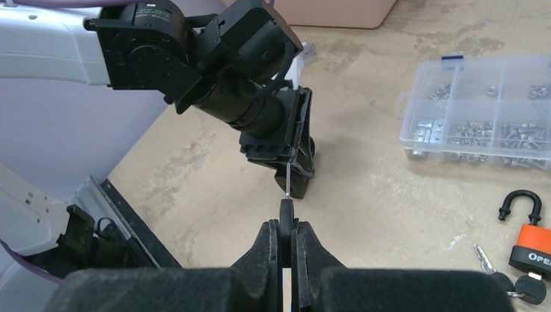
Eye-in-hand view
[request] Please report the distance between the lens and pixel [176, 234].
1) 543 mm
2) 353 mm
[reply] 1)
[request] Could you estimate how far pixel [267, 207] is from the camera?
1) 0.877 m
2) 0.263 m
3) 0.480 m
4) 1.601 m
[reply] 3)
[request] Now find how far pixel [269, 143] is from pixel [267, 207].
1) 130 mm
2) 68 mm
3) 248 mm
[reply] 1)
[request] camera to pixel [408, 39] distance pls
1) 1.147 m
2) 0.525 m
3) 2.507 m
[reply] 2)
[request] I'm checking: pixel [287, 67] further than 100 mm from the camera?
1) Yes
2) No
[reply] 1)
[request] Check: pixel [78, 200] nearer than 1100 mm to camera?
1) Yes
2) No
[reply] 1)
